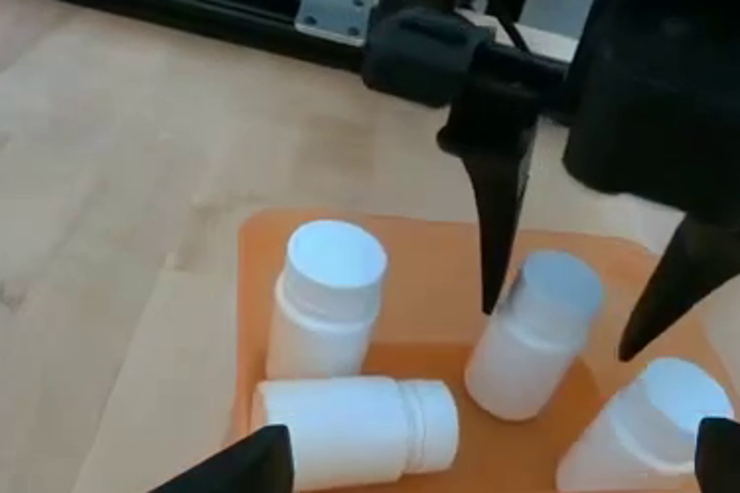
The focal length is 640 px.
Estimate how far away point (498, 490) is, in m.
0.265
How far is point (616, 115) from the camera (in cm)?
14.0
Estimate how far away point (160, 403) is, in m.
0.251
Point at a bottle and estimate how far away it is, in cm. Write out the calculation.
Pixel: (328, 290)
Opposite edges: (319, 375), (337, 220)
Span in pixels = sqrt((337 - 319)^2 + (375 - 220)^2) = 156 px
Physical span: about 5.7 cm
Depth = focal length * physical span / span in pixels = 640 * 5.7 / 156 = 23.4 cm
